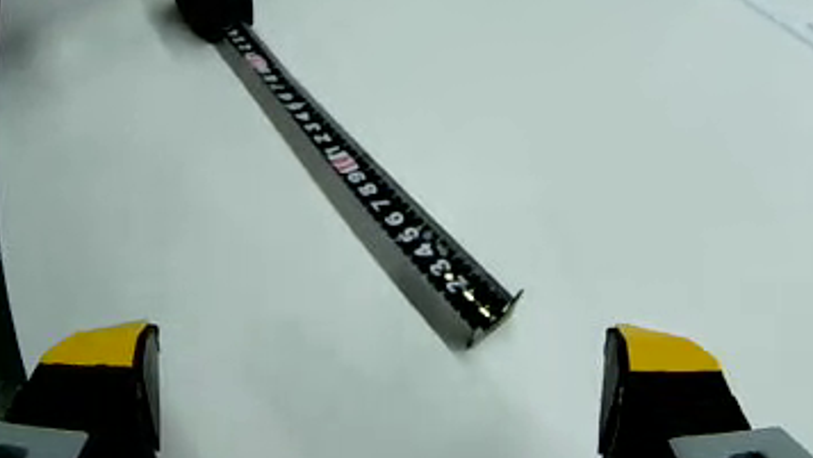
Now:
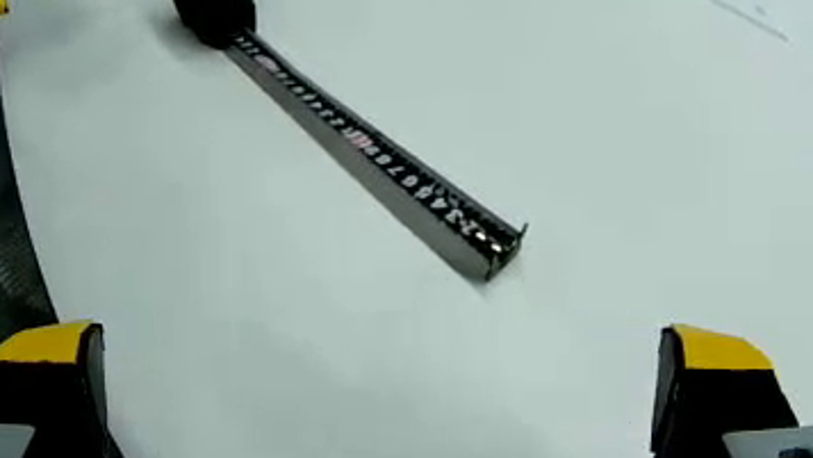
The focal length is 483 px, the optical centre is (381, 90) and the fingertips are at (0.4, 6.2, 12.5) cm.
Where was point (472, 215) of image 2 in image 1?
[461, 269]
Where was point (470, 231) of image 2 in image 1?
[456, 288]
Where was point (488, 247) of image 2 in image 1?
[475, 310]
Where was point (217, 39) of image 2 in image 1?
[209, 32]
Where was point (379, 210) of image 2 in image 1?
[357, 244]
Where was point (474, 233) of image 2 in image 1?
[461, 291]
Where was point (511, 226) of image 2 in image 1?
[505, 289]
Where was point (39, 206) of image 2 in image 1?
[10, 208]
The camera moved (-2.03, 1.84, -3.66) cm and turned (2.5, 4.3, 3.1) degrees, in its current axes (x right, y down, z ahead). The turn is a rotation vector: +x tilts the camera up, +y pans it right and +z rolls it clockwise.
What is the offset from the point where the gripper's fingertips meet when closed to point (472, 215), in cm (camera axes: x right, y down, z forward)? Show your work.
Match in image 1: (461, 269)
Lens distortion: small
Corrected for the turn = (461, 269) rotated by (-2.5, -4.3, -3.1) degrees = (435, 288)
Parallax in y = 288 - 215 = 73 px
Pixels from centre = 288 - 90 = 198 px
Depth = (focal length · move down - pixels from centre · move ahead) / parallax = (483 · 1.84 - 198 · (-3.66)) / 73 = (888.72 - (-724.68)) / 73 = 1613.4 / 73 = 22.1 cm
Right of the camera ≈ 4.3 cm
Down from the camera ≈ 5.9 cm
Offset = (right, down, depth) - fingertips = (4.3, 5.9, 22.1) - (0.4, 6.2, 12.5) = (3.9, -0.3, 9.6) cm
Between the fingers? no
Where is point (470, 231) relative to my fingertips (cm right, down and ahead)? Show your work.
Match in image 1: (456, 288)
Lens distortion: small
Corrected for the turn = (456, 288) rotated by (-2.5, -4.3, -3.1) degrees = (432, 308)
Parallax in y = 308 - 231 = 77 px
Pixels from centre = 308 - 90 = 218 px
Depth = (focal length · move down - pixels from centre · move ahead) / parallax = (483 · 1.84 - 218 · (-3.66)) / 77 = (888.72 - (-797.88)) / 77 = 1686.6 / 77 = 21.9 cm
Right of the camera ≈ 4.2 cm
Down from the camera ≈ 6.7 cm
Offset = (right, down, depth) - fingertips = (4.2, 6.7, 21.9) - (0.4, 6.2, 12.5) = (3.8, 0.5, 9.4) cm
Between the fingers? no
